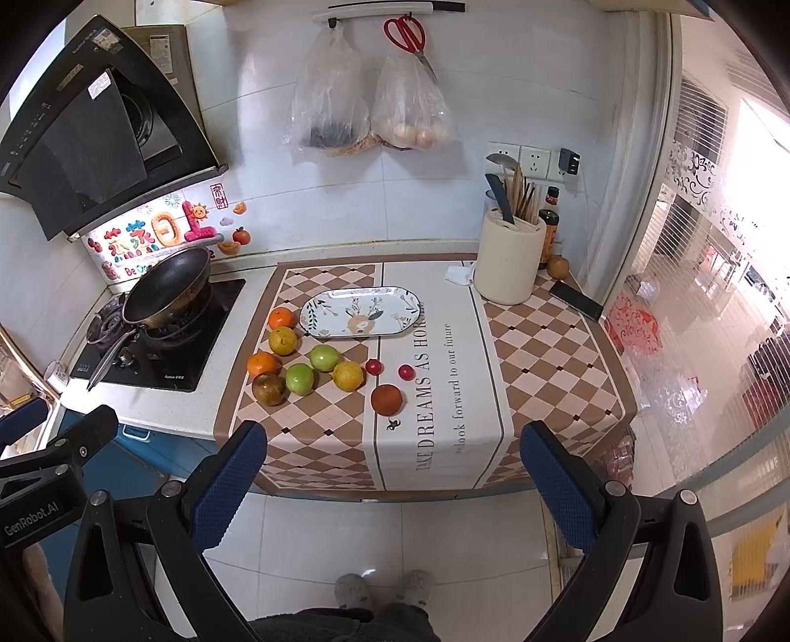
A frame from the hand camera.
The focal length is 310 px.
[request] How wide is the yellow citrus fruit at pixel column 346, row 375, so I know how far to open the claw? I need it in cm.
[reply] about 5.7 centimeters
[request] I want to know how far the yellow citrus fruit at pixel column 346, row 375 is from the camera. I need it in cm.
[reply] about 54.7 centimeters
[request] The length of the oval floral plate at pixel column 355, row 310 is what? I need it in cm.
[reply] about 27.4 centimeters
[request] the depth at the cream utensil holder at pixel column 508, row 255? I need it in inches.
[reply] about 24.1 inches
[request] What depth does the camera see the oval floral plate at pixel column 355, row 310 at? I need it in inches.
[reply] about 27.9 inches
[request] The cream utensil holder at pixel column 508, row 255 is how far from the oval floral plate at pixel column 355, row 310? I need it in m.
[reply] about 0.370 meters
